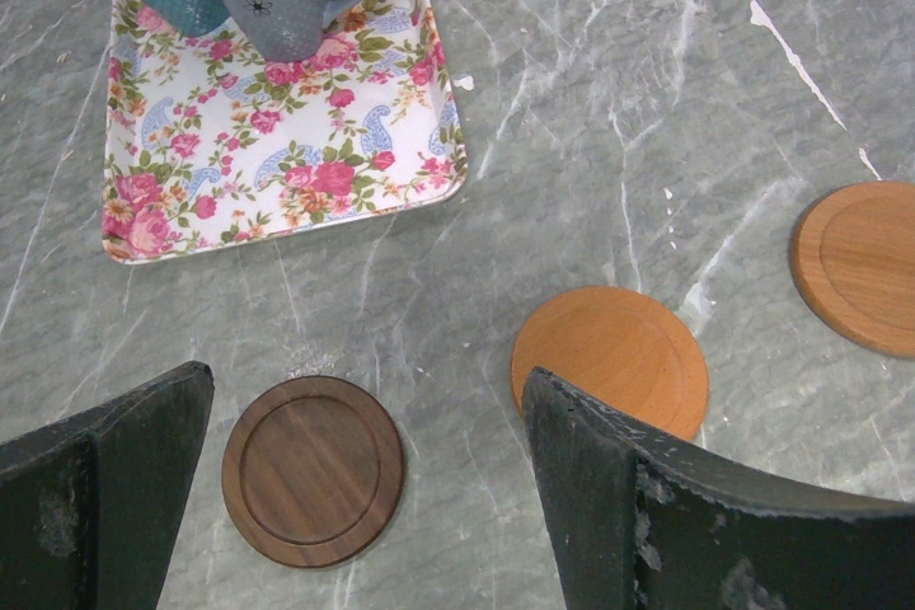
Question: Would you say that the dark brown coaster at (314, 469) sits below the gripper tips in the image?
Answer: yes

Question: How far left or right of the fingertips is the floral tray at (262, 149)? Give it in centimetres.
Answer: 7.2 centimetres to the left

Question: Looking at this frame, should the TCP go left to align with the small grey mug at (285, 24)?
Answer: yes

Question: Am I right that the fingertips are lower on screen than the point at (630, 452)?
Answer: no

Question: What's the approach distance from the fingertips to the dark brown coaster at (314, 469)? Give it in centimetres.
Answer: 2.6 centimetres

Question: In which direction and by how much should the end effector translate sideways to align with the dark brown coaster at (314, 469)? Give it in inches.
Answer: 1.1 inches to the left

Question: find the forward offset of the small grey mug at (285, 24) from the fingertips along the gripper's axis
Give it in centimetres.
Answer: 25.3 centimetres

